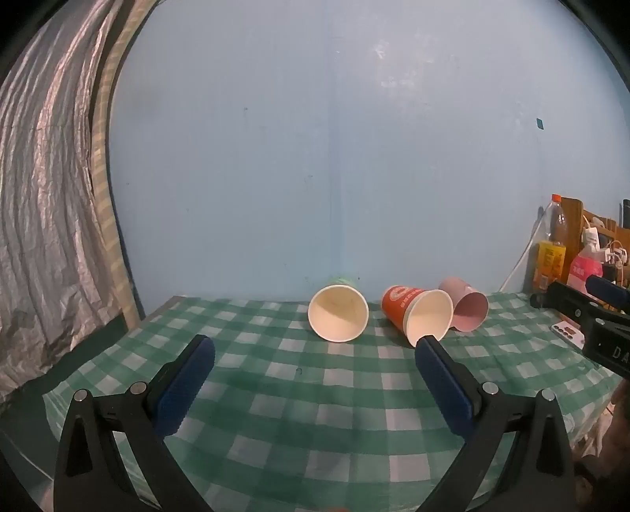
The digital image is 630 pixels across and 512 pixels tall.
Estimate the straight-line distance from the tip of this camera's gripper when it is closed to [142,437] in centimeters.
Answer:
10.2

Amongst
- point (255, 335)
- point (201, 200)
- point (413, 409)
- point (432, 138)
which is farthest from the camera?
point (201, 200)

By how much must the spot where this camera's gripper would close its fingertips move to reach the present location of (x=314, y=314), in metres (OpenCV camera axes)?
(0.003, 0.039, 0.227)

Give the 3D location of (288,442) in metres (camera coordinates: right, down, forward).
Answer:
(-0.022, 0.160, 0.176)

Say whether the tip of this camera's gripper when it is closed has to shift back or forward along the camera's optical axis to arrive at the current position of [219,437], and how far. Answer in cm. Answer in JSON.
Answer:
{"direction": "forward", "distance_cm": 4.2}

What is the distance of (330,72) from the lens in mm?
368

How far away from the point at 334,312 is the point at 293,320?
7.5 centimetres

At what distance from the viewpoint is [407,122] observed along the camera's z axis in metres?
0.388

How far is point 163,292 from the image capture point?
519 mm

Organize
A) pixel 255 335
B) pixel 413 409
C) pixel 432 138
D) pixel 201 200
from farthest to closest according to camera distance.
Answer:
pixel 201 200 → pixel 432 138 → pixel 255 335 → pixel 413 409

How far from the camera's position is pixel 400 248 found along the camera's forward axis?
45.9cm

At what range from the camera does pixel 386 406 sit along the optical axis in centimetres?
21.7

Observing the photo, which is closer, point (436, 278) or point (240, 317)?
point (240, 317)

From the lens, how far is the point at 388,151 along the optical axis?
1.340 feet

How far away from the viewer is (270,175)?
0.435 metres

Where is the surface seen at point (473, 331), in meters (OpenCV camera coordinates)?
(0.276, 0.113, 0.341)

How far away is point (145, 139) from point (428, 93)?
2.100 feet

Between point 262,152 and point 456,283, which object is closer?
point 456,283

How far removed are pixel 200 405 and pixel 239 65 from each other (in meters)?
0.601

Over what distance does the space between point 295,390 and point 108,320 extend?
489 millimetres

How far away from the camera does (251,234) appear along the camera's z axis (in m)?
0.467

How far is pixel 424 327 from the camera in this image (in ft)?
1.112

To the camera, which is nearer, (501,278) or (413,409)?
(413,409)

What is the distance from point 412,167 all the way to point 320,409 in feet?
1.417

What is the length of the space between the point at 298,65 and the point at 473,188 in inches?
17.48

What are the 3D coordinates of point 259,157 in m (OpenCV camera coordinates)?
(-0.103, -0.207, 0.427)

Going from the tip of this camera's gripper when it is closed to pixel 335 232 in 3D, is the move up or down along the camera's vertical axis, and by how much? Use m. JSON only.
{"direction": "up", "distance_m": 0.097}
